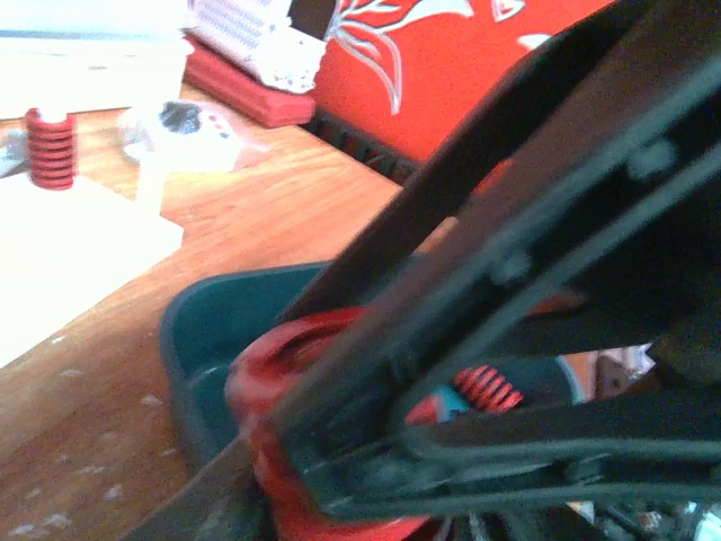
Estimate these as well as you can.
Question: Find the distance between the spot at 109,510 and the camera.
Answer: It's about 7.7 inches away.

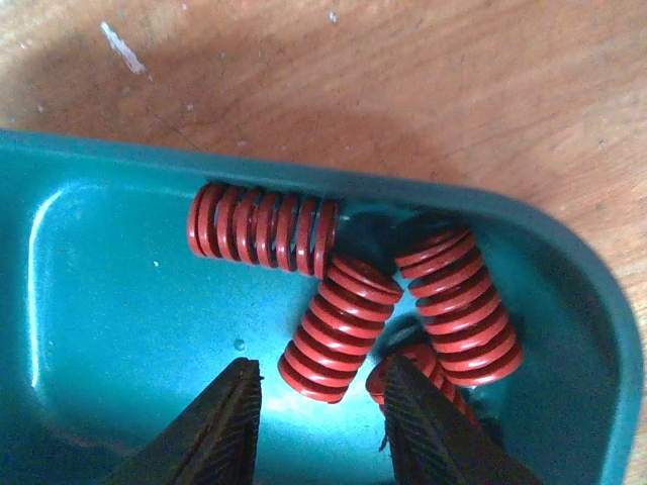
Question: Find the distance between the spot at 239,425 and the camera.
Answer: It's about 3.0 inches away.

